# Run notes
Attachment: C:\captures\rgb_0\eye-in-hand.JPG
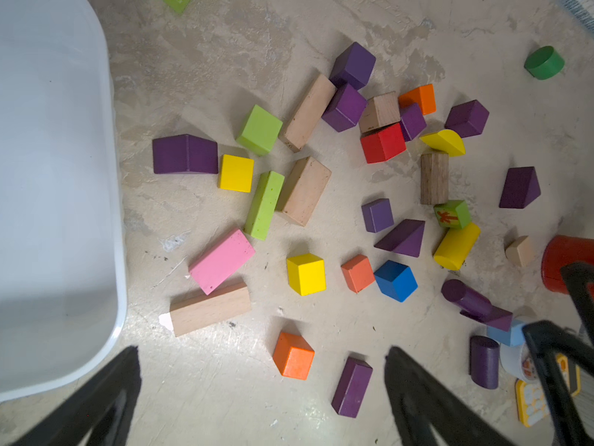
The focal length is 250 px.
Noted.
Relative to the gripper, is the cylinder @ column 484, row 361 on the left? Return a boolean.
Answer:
False
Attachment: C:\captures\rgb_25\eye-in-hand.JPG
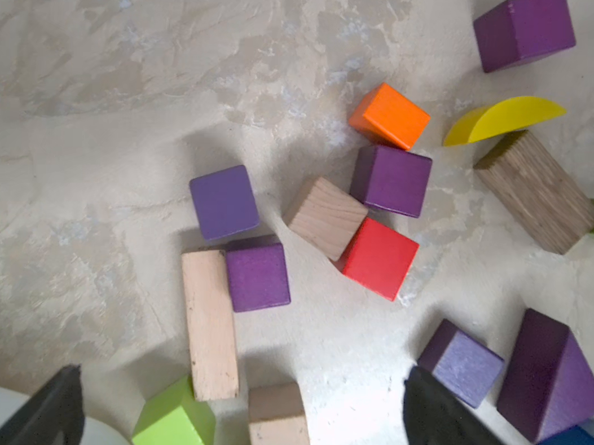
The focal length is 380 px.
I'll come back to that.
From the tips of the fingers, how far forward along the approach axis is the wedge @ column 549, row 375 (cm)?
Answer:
About 6.1 cm.
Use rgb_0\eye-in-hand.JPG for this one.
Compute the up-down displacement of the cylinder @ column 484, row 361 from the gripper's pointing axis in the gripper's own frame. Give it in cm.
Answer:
Estimate: 23.6 cm down.
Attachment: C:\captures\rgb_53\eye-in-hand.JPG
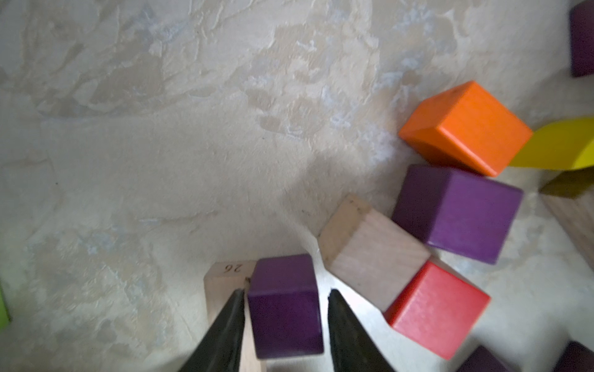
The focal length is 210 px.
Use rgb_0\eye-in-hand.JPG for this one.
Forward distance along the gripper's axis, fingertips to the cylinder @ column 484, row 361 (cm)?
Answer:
Approximately 16.0 cm.
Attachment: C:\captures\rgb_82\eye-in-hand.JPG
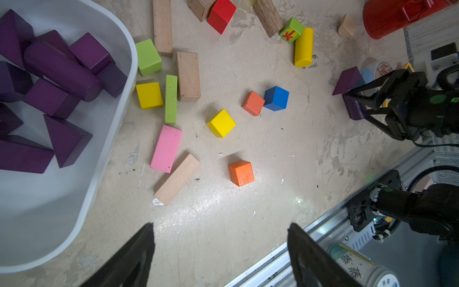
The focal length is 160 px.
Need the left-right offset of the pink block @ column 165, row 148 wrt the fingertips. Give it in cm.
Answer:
I'd say 7.9 cm left.
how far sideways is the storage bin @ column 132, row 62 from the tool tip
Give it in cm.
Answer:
9.4 cm left, more or less.
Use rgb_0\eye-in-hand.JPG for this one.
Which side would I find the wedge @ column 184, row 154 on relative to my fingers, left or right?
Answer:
Left!
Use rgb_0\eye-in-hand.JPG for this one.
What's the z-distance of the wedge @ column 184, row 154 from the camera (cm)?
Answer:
About 20.6 cm from the camera.
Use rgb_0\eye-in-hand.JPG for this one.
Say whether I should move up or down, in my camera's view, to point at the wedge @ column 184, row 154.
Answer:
Shift up.
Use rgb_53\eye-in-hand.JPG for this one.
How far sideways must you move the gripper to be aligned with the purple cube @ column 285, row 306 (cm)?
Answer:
Around 0.1 cm left.
